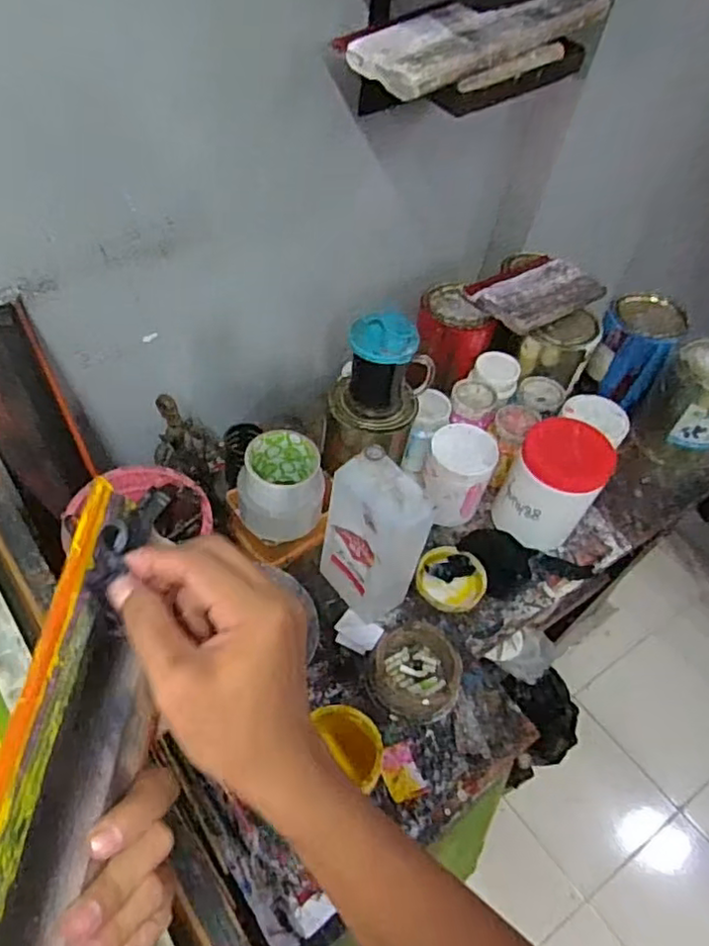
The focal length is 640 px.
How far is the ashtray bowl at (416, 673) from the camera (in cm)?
70.4
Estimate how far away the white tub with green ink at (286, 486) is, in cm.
75.2
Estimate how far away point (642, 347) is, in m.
0.89
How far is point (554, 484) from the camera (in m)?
0.74
